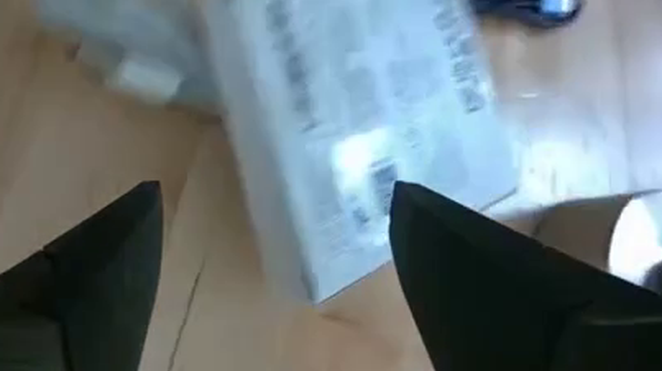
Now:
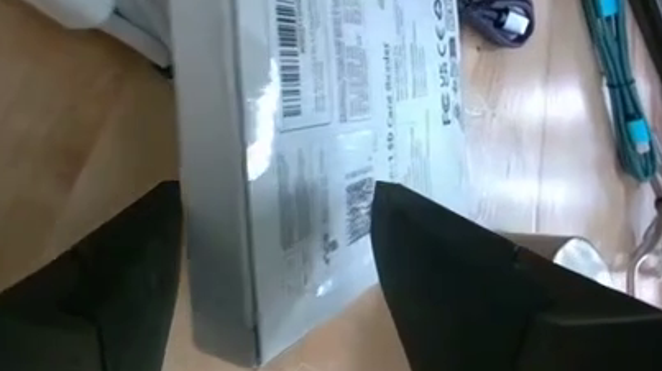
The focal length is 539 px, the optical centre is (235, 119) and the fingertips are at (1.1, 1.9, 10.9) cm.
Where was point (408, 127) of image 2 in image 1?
[427, 121]
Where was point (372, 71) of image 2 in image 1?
[379, 85]
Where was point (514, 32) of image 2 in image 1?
[557, 12]
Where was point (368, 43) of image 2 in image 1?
[372, 65]
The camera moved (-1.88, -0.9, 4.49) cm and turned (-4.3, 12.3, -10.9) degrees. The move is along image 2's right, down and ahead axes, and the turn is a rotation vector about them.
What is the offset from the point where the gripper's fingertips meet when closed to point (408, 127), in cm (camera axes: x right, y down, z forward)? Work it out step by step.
Same point in image 1: (427, 121)
Lens distortion: small
With the camera's turn undone = (427, 121) rotated by (4.3, -12.3, 10.9) degrees = (305, 105)
Disparity in x = 305 − 408 = -103 px
Pixels from centre = 305 − 235 = 70 px
Depth = (focal length × move right − pixels from centre × move ahead) ÷ disparity = (539 × (-1.88) − 70 × 4.49) ÷ (-103) = (-1013.32 − 314.3) ÷ (-103) = -1327.62 ÷ (-103) = 12.9 cm
Right of the camera = (x − centre x) × depth ÷ focal length = (408 − 235) × 12.9 ÷ 539 = 4.1 cm
Down from the camera = (y − centre y) × depth ÷ focal length = (127 − 119) × 12.9 ÷ 539 = 0.2 cm
From the fingertips = (right, down, depth) − fingertips = (4.1, 0.2, 12.9) − (1.1, 1.9, 10.9) = (3.0, -1.7, 2.0) cm
Between the fingers? no
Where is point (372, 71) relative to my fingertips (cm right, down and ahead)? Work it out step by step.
Same point in image 1: (379, 85)
Lens distortion: small
With the camera's turn undone = (379, 85) rotated by (4.3, -12.3, 10.9) degrees = (269, 62)
Disparity in x = 269 − 372 = -103 px
Pixels from centre = 269 − 235 = 34 px
Depth = (focal length × move right − pixels from centre × move ahead) ÷ disparity = (539 × (-1.88) − 34 × 4.49) ÷ (-103) = (-1013.32 − 152.66) ÷ (-103) = -1165.98 ÷ (-103) = 11.3 cm
Right of the camera = (x − centre x) × depth ÷ focal length = (372 − 235) × 11.3 ÷ 539 = 2.9 cm
Down from the camera = (y − centre y) × depth ÷ focal length = (71 − 119) × 11.3 ÷ 539 = -1.0 cm
From the fingertips = (right, down, depth) − fingertips = (2.9, -1.0, 11.3) − (1.1, 1.9, 10.9) = (1.8, -2.9, 0.4) cm
Between the fingers? no
